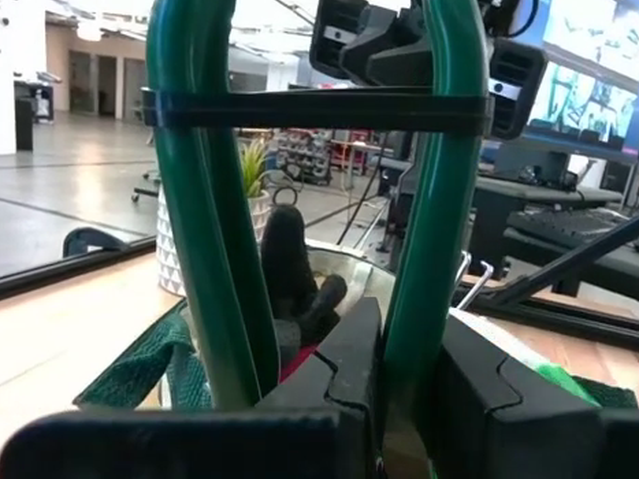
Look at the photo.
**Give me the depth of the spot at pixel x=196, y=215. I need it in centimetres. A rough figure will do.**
8 centimetres

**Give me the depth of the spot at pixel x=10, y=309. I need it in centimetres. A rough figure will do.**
46 centimetres

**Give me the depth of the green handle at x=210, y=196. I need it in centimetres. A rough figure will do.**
8 centimetres

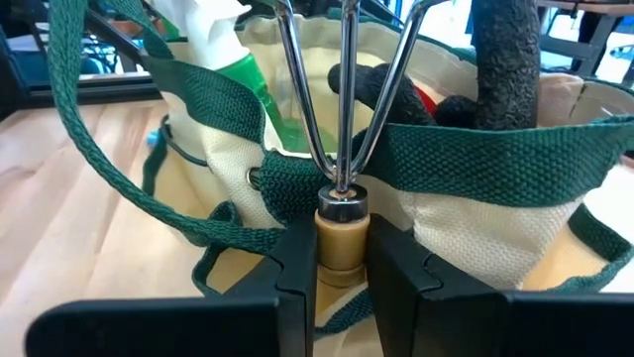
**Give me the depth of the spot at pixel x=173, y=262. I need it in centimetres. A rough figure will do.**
23 centimetres

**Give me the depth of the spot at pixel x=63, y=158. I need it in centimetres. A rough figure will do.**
34 centimetres

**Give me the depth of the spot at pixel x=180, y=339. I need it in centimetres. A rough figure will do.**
4 centimetres

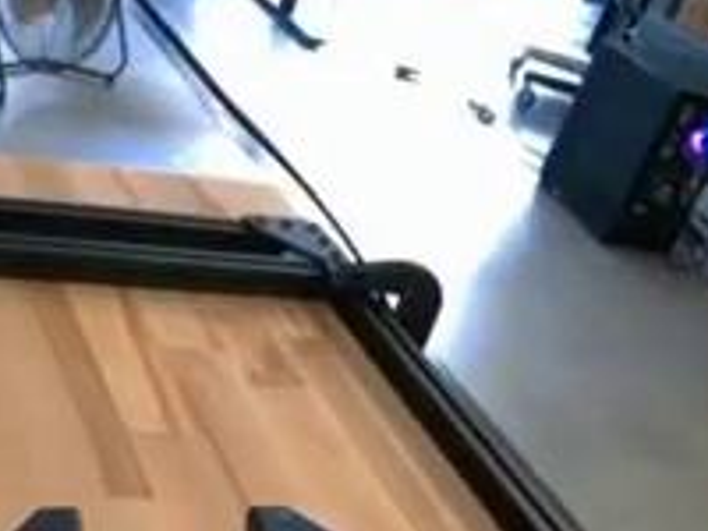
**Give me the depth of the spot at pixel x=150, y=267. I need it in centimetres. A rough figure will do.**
71 centimetres

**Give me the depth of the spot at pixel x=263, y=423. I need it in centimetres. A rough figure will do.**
62 centimetres

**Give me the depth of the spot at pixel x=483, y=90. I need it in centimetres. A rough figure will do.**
439 centimetres

